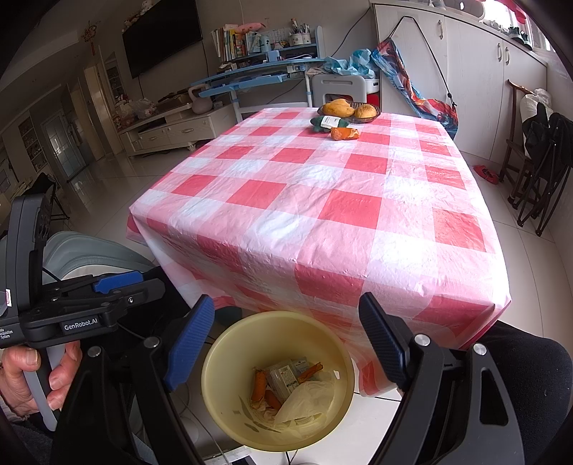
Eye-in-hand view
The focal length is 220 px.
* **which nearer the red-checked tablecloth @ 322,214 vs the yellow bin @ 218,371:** red-checked tablecloth
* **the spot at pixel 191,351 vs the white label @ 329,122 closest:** spot at pixel 191,351
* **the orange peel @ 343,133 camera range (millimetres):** 329
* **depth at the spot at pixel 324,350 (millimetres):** 357
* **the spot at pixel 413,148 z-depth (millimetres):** 294
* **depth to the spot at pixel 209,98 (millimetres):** 1351
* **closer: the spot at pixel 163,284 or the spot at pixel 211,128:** spot at pixel 163,284
